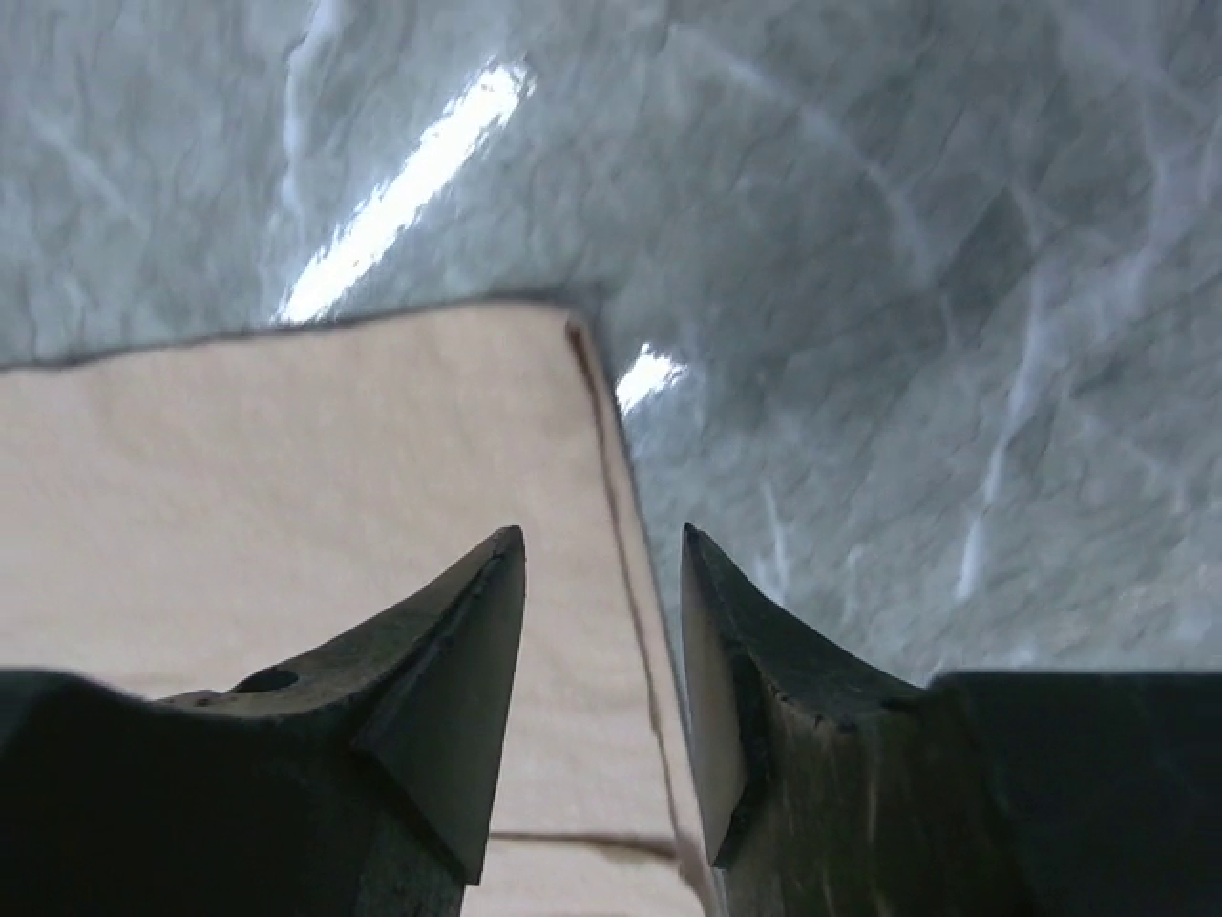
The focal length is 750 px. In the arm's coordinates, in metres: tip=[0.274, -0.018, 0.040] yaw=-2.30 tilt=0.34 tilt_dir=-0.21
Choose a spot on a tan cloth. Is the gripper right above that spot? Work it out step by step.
Tan cloth: pixel (218, 505)
Where the gripper would land: (627, 462)
Error right in the image ≈ -0.113 m
Error up in the image ≈ -0.026 m
Image right, in the arm's axes = (cos(yaw), sin(yaw)) = (cos(-2.30), sin(-2.30)) = (-0.666, -0.746)
Image up, in the arm's axes = (-sin(yaw), cos(yaw)) = (0.746, -0.666)
Move = error right · image right + error up · image up = -0.113 · (-0.666, -0.746) + (-0.026) · (0.746, -0.666) = (0.056, 0.102) m
Target = tip + move = (0.274, -0.018) + (0.056, 0.102) = (0.330, 0.084) m
Distance to move = √(0.056² + 0.102²) = 0.116 m
Lined up (within 0.02 m)? 0.116 ≥ 0.02, so no
